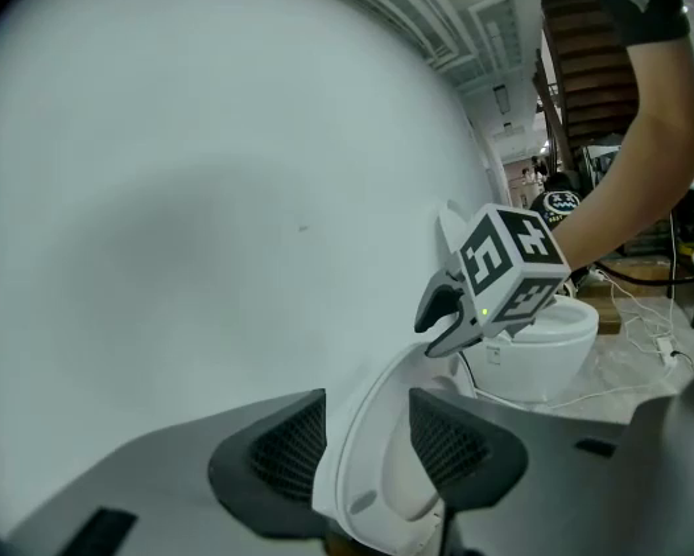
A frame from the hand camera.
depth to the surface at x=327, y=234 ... 47.4 centimeters
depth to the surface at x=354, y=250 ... 52.4 centimeters
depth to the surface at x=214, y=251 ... 31.8 centimeters
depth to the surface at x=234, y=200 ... 34.5 centimeters
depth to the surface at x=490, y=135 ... 265.3 centimeters
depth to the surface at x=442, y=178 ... 100.3 centimeters
